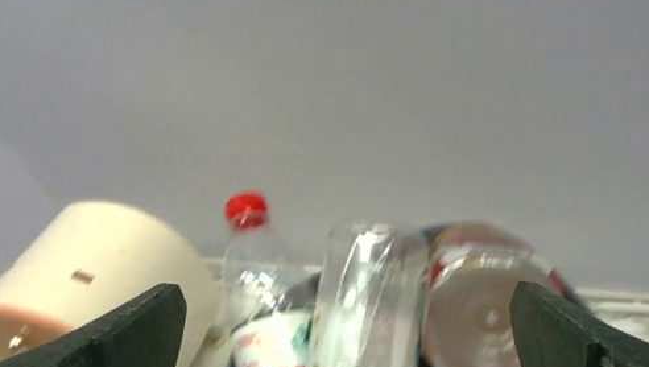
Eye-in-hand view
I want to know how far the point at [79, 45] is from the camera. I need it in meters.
It's roughly 0.707 m from the lens.
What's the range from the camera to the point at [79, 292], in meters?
Its depth is about 0.615 m.
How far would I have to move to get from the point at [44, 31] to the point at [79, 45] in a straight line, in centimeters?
Around 4.6 cm, point to point.
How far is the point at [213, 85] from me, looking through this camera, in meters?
0.675 m from the camera.
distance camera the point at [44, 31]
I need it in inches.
That's 28.0 in.
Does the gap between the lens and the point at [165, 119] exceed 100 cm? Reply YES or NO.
NO
